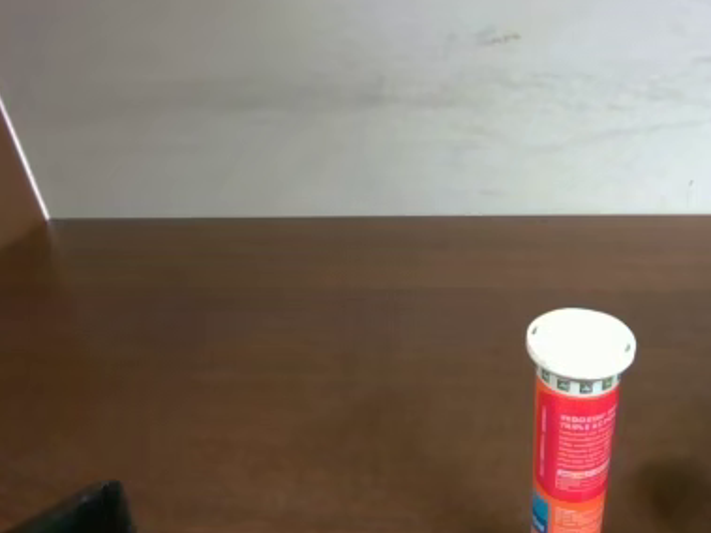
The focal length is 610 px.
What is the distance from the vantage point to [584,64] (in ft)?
1.744

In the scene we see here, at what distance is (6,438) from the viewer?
0.408 m

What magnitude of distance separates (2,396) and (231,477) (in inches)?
8.09

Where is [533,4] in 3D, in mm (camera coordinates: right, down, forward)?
(156, -227, 522)

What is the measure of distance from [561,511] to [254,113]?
52.4cm

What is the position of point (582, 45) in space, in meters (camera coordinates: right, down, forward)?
(0.201, -0.195, 0.525)

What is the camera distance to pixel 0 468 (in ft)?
1.257

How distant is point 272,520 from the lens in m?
0.312

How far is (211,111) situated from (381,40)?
19.3cm

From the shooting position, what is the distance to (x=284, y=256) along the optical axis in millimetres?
596

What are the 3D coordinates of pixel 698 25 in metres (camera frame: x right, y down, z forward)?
(0.292, -0.206, 0.492)

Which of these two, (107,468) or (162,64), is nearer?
(107,468)

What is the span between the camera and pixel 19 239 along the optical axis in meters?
0.721

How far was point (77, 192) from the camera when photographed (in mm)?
736

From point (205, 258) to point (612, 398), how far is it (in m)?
0.494

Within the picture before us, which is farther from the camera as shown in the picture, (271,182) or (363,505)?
(271,182)

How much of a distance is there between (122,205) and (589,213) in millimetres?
514

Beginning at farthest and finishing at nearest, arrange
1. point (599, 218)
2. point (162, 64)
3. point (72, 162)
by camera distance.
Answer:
point (72, 162) → point (162, 64) → point (599, 218)

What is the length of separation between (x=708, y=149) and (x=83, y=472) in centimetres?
56.1

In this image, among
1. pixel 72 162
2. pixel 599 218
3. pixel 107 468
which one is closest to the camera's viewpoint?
pixel 107 468

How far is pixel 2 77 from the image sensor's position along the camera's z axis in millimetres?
693

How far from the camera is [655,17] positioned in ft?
1.637

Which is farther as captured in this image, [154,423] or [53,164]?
[53,164]
